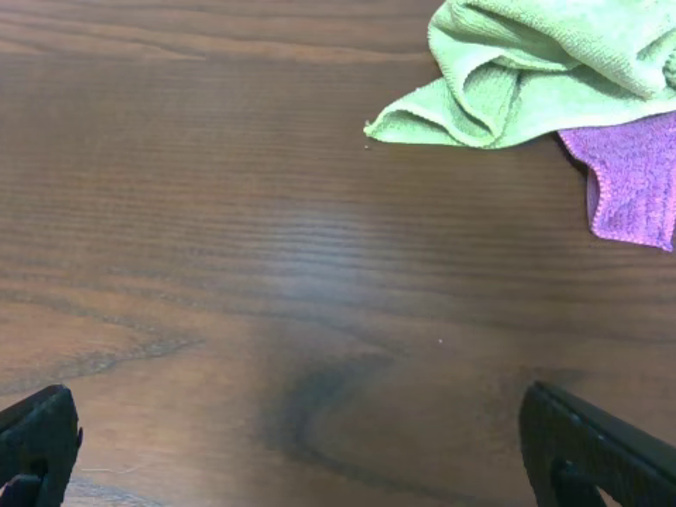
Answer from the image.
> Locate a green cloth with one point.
[549, 62]
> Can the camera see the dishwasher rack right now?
no
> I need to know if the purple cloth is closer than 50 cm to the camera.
yes
